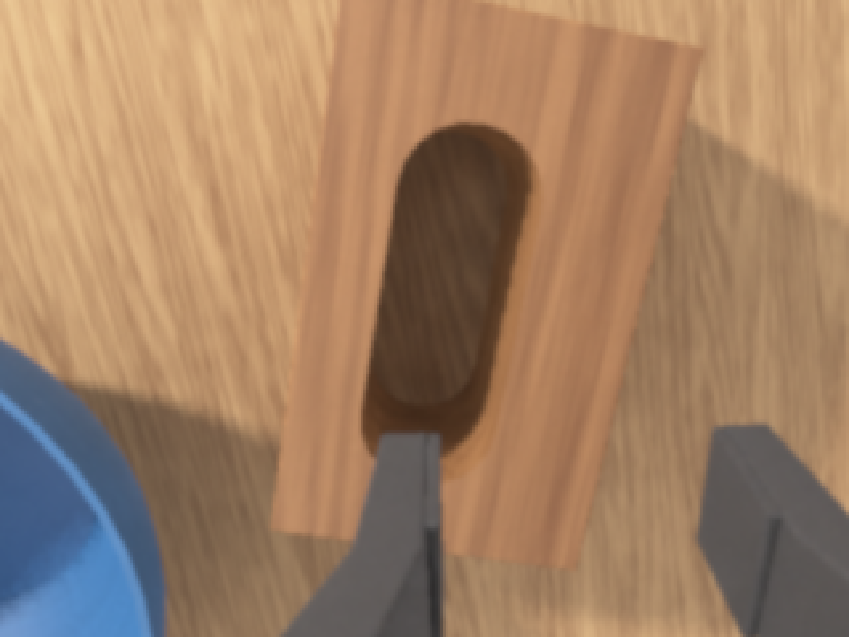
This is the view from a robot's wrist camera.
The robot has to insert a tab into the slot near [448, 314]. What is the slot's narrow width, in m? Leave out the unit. 0.035
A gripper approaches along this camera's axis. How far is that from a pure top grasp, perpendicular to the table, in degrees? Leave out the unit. 12
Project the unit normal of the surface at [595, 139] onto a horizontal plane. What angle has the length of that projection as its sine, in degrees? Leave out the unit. 0
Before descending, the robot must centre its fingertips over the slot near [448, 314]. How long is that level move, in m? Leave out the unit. 0.021
